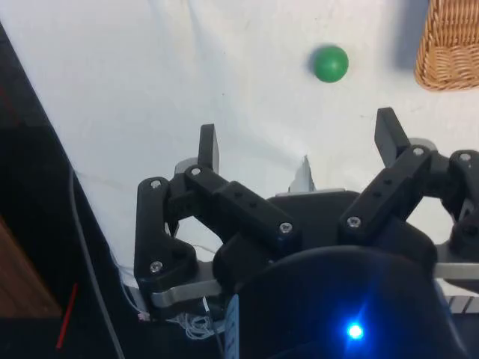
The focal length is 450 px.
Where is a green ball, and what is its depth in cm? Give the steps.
Pixel: (331, 63)
Endpoints: (331, 45), (331, 81)
Size in the image = 81 − 45 = 36 px
Physical size ≈ 4.2 cm
Distance from the camera = focal length × physical size / size in the image = 450 × 4.2 / 36 = 52.5 cm
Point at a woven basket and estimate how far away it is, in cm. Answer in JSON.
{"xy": [447, 54], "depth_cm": 55.3}
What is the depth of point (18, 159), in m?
1.49
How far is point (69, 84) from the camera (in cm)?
61.9
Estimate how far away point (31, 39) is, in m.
0.57
